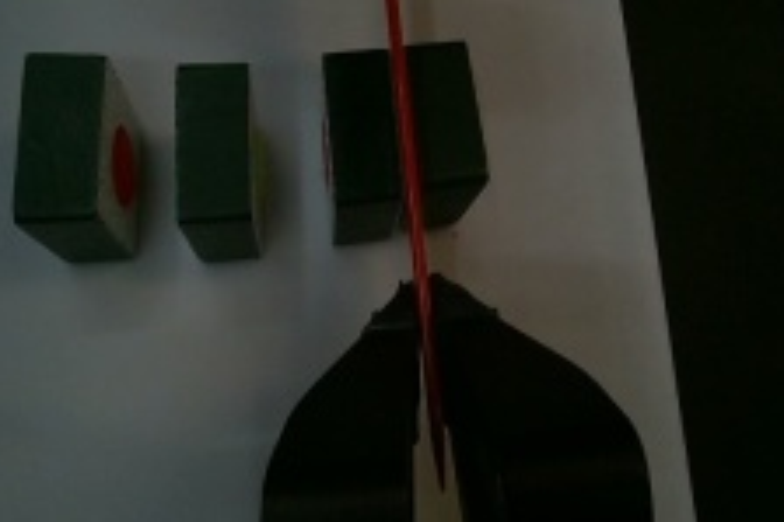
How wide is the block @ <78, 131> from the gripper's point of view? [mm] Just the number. 32
